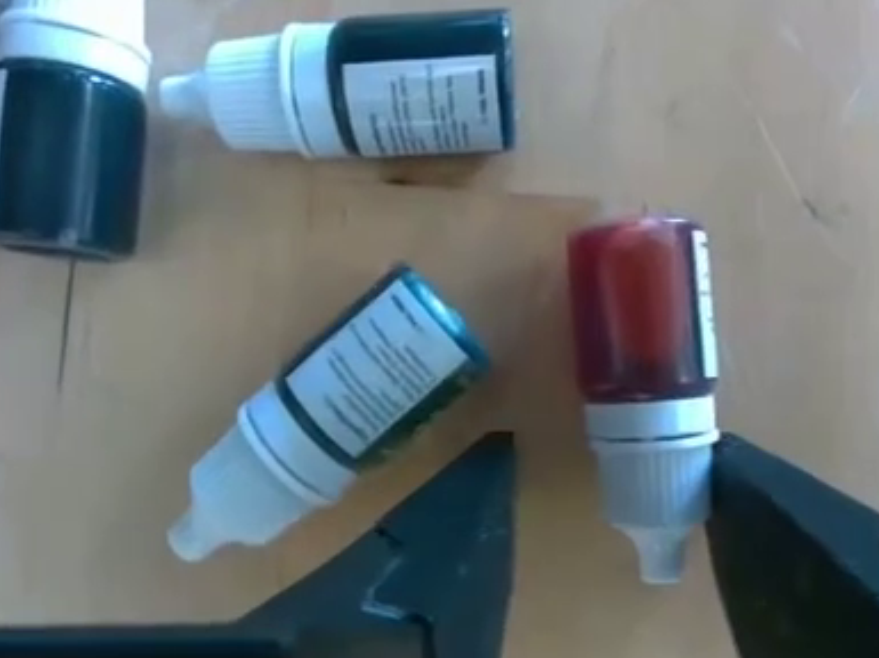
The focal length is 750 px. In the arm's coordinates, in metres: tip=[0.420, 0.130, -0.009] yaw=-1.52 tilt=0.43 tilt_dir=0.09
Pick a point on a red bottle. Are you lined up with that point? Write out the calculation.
Red bottle: pixel (640, 314)
Spot straight below the gripper: (626, 474)
Error right in the image ≈ 0.001 m
Error up in the image ≈ 0.021 m
Image right, in the arm's axes = (cos(yaw), sin(yaw)) = (cos(-1.52), sin(-1.52)) = (0.051, -0.999)
Image up, in the arm's axes = (-sin(yaw), cos(yaw)) = (0.999, 0.051)
Move = error right × image right + error up × image up = 0.001 × (0.051, -0.999) + 0.021 × (0.999, 0.051) = (0.021, 0.000) m
Target = tip + move = (0.420, 0.130) + (0.021, 0.000) = (0.441, 0.130) m
Length of the move = √(0.021² + 0.000²) = 0.021 m
Lined up (within 0.02 m)? 0.021 ≥ 0.02, so no
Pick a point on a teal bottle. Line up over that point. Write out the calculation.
Teal bottle: pixel (341, 405)
Spot straight below the gripper: (626, 474)
Error right in the image ≈ -0.036 m
Error up in the image ≈ 0.010 m
Image right, in the arm's axes = (cos(yaw), sin(yaw)) = (cos(-1.52), sin(-1.52)) = (0.051, -0.999)
Image up, in the arm's axes = (-sin(yaw), cos(yaw)) = (0.999, 0.051)
Move = error right × image right + error up × image up = -0.036 × (0.051, -0.999) + 0.010 × (0.999, 0.051) = (0.008, 0.036) m
Target = tip + move = (0.420, 0.130) + (0.008, 0.036) = (0.428, 0.166) m
Length of the move = √(0.008² + 0.036²) = 0.037 m
Lined up before moving (within 0.02 m)? 0.037 ≥ 0.02, so no
